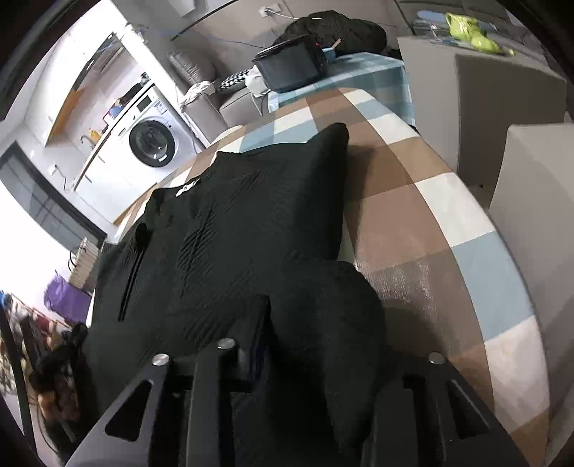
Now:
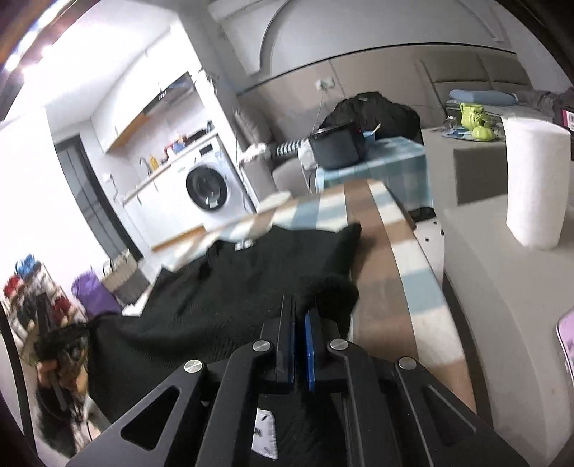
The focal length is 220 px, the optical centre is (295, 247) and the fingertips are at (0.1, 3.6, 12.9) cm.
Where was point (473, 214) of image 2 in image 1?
[542, 138]
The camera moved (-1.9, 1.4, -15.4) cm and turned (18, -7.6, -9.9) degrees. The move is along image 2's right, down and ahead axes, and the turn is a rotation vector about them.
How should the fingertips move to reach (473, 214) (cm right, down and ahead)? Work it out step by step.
Same point in image 1: (542, 138)
Lens distortion: too large to triangulate
Depth ~ 20.2 cm
Right of the camera ~ 22.0 cm
Down from the camera ~ -4.1 cm
Offset = (right, down, depth) - fingertips = (22.0, -4.1, 20.2) - (0.1, 3.6, 12.9) = (21.9, -7.7, 7.3) cm
Between the fingers? no
